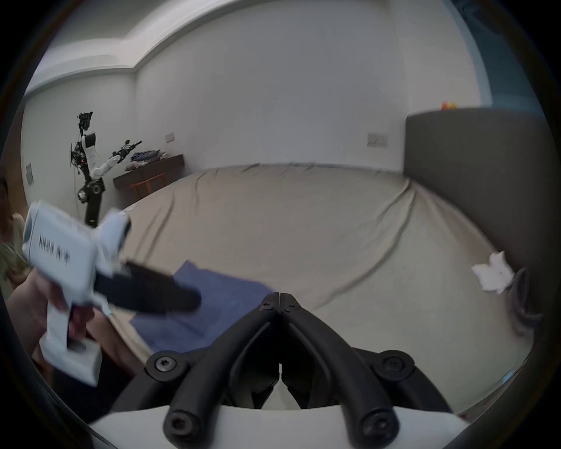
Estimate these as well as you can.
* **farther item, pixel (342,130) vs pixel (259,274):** Pixel (342,130).
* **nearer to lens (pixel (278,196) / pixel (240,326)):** Pixel (240,326).
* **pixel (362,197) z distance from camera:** 64.2 cm.
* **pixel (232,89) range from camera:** 115.4 cm.
